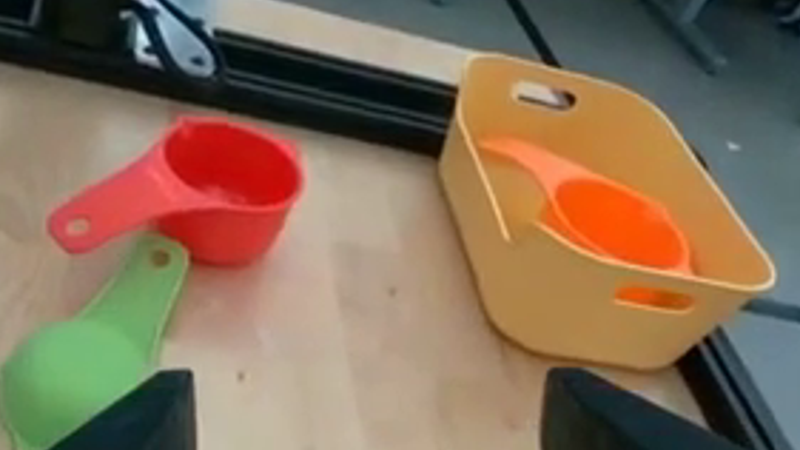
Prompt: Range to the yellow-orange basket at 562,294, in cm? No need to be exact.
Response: 46 cm

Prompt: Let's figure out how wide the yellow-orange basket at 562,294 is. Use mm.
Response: 215 mm

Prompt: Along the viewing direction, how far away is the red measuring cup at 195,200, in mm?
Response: 430 mm

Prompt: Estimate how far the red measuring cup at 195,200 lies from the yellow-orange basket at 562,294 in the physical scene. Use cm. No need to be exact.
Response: 19 cm

